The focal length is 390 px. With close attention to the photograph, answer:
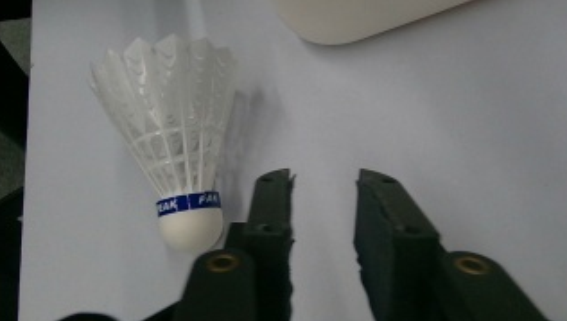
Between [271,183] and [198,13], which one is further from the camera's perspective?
[198,13]

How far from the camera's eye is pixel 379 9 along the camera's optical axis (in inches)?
6.61

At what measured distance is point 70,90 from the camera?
0.23 meters

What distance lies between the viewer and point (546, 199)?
0.14 metres

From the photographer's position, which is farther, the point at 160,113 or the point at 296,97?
the point at 296,97

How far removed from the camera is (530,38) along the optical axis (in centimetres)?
17.1

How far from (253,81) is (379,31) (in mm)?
65

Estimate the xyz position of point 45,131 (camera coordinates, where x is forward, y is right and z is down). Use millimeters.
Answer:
(226, -138, -17)

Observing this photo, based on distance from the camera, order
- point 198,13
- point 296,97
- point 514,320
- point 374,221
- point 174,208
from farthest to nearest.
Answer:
point 198,13, point 296,97, point 174,208, point 374,221, point 514,320

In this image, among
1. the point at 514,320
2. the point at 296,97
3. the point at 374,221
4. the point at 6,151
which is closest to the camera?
the point at 514,320

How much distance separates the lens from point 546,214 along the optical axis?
0.14 meters

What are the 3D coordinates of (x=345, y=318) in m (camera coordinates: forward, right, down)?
(0.142, 0.023, 0.058)

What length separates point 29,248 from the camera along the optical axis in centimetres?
19.4

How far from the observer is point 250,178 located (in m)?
0.18

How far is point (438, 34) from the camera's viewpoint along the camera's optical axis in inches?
7.25

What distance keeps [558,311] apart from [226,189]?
0.437 ft

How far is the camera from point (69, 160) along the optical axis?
0.21 m

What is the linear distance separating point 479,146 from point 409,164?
0.03 metres

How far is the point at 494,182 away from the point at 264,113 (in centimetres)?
10.4

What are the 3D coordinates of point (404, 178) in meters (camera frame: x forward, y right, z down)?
(0.159, 0.049, 0.007)

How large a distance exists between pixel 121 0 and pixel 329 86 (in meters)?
0.16

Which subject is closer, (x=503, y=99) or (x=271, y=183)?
(x=271, y=183)

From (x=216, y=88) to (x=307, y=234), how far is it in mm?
73
